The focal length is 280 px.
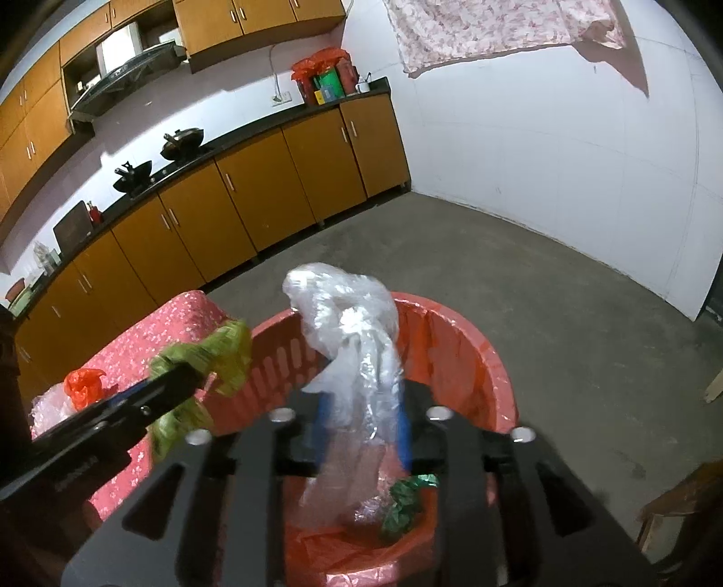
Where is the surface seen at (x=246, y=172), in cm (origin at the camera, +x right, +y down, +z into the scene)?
(-62.9, -68.1, 134.5)

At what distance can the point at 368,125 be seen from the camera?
4.908 ft

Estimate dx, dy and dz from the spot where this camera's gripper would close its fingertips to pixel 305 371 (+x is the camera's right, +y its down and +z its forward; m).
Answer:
(-0.068, 0.057, 0.196)

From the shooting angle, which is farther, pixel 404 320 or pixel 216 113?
pixel 216 113

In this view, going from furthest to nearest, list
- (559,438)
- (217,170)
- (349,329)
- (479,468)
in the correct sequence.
(217,170) > (559,438) > (349,329) > (479,468)

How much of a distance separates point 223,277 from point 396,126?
1.49 metres

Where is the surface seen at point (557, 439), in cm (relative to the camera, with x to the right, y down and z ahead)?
(46.9, 34.5, 46.7)

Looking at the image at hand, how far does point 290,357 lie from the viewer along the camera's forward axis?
310 millimetres

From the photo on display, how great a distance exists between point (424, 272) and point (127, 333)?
1.04 meters

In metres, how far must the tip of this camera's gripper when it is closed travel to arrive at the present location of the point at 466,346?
0.12

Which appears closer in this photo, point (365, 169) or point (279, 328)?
point (279, 328)

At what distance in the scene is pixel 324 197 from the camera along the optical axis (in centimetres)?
162.6

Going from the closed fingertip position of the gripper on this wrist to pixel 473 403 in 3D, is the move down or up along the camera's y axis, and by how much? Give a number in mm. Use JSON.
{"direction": "down", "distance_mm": 52}

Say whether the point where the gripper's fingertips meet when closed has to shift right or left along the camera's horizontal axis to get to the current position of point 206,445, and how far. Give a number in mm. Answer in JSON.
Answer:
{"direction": "left", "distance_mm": 43}

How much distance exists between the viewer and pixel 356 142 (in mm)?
1522

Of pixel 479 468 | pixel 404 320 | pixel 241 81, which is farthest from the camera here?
pixel 241 81

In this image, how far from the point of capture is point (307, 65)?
4.686 ft

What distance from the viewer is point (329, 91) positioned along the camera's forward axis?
146.6 centimetres

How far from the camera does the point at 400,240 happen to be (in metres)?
1.37

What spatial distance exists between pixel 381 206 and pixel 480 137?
84.3 cm

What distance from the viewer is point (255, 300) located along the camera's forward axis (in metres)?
1.32

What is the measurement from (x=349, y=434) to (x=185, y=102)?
2238mm

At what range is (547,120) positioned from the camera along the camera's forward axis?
72.4 cm

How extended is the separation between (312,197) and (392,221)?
49.8 cm

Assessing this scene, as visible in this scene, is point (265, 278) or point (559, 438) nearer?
point (559, 438)

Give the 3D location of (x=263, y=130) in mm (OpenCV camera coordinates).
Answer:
(-533, -903, 1267)

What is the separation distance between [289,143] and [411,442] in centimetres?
163.1
